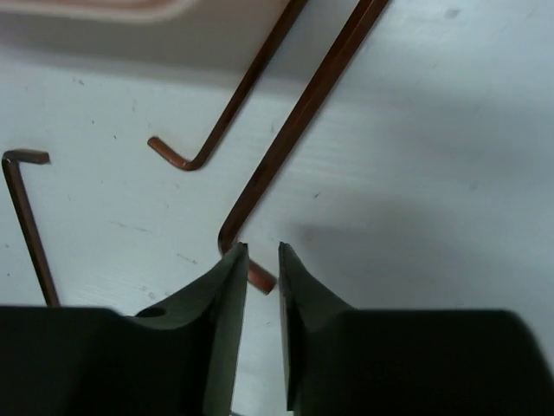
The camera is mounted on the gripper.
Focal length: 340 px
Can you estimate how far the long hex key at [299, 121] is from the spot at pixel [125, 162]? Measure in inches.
4.5
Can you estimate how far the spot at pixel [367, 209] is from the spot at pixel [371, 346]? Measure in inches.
5.8
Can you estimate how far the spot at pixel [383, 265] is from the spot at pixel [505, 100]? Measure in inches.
3.7
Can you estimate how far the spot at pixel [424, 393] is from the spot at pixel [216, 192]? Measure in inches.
7.0
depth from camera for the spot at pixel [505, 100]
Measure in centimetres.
13.7
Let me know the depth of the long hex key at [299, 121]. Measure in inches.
6.5
